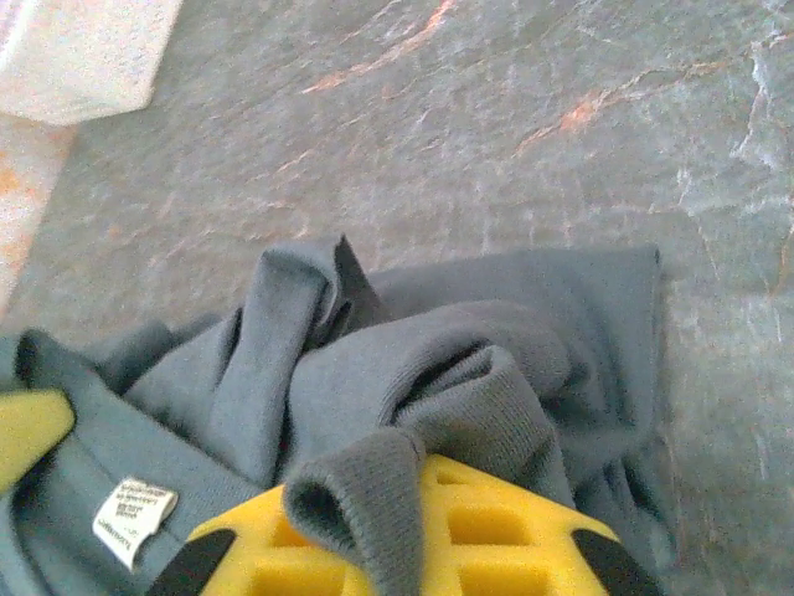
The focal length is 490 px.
Q: How far am I from the small white tag, measured at the fingertips?
A: 0.081m
Q: What advance is still needed to bring the fingertips level with the cloth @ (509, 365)?
A: 0.009m
Q: In the gripper's own frame, what's the up/down move from the current aim to the cloth?
A: up by 0.020m
Q: Where's the cloth relative to the claw, left or right?
A: right
